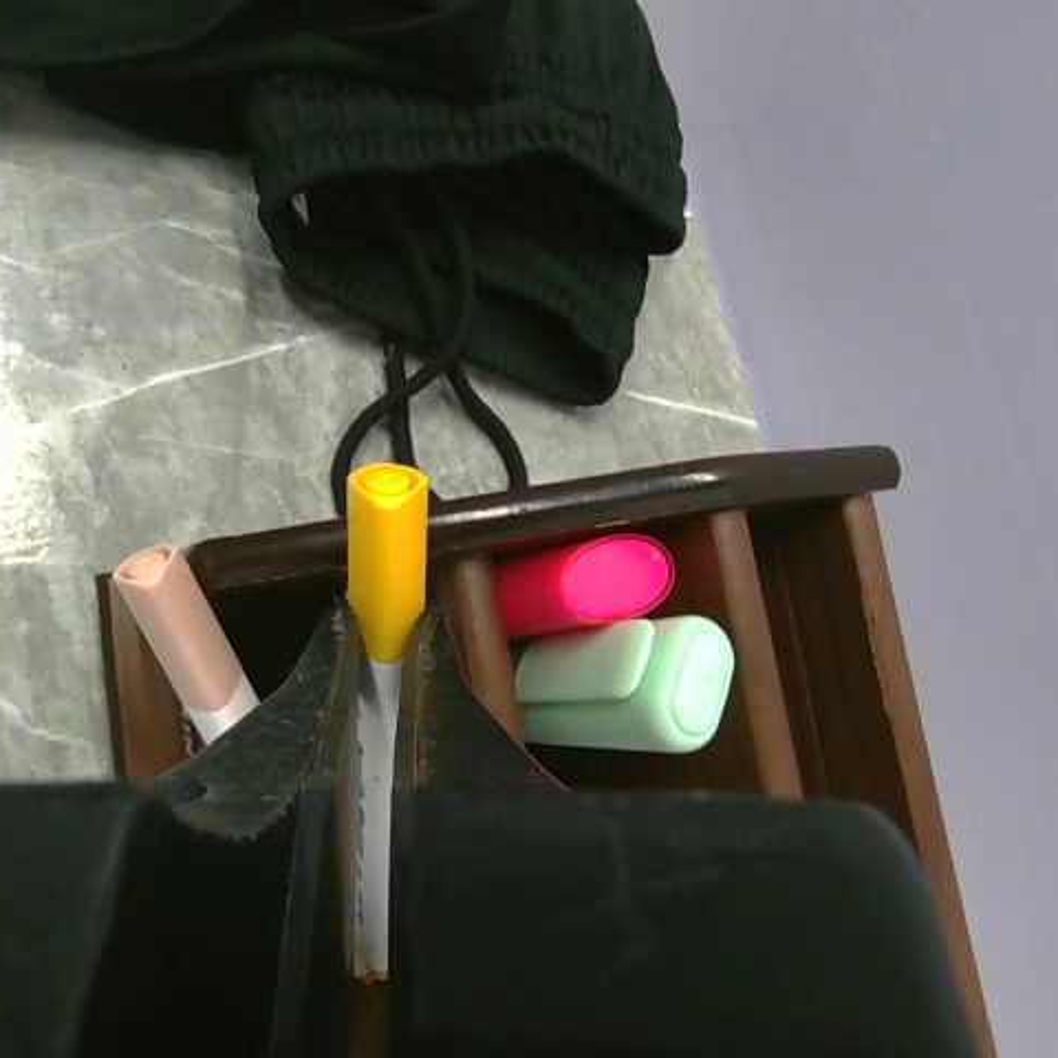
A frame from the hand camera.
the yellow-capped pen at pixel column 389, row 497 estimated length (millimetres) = 30
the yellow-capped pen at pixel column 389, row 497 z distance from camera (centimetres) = 12.9
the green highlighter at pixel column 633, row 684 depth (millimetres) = 142
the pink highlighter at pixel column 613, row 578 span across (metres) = 0.014
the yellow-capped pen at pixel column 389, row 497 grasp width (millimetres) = 12
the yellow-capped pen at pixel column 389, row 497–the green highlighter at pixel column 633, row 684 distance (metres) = 0.051
